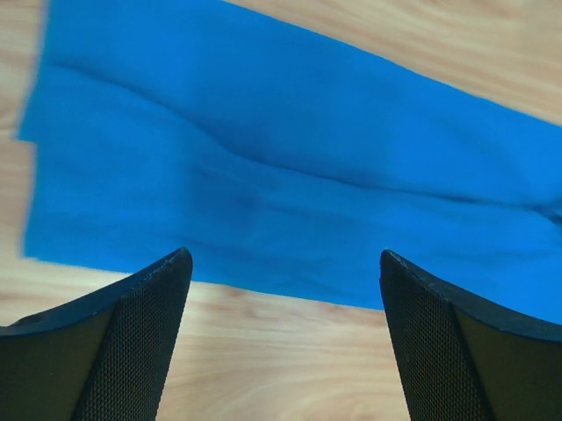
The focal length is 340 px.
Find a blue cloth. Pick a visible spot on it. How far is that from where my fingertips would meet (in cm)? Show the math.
Where the fingertips would meet: at (284, 260), depth ≈ 14.9 cm
Blue cloth: at (213, 127), depth ≈ 23.9 cm
Ahead = object depth - fingertip depth = 23.9 - 14.9 = 9.0 cm
Right of the fingertips ≈ -5.0 cm
Down from the fingertips ≈ -8.0 cm
Distance = √(ahead² + right² + down²) = √(9.0² + (-5.0)² + (-8.0)²) = 13.0 cm
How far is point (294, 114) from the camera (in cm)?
24.9
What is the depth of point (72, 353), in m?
0.067
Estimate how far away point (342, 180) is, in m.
0.263
